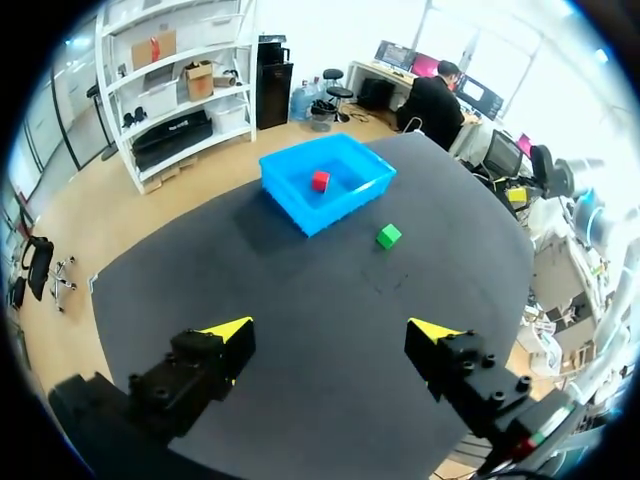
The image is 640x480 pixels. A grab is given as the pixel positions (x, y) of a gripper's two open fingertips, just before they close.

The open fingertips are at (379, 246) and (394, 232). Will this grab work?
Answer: Yes

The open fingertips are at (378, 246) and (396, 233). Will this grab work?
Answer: Yes

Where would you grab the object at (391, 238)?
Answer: [[371, 226], [401, 254]]

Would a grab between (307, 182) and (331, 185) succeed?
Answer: Yes

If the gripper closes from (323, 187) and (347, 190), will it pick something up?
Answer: No

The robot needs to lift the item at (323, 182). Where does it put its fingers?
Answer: [[308, 186], [330, 186]]

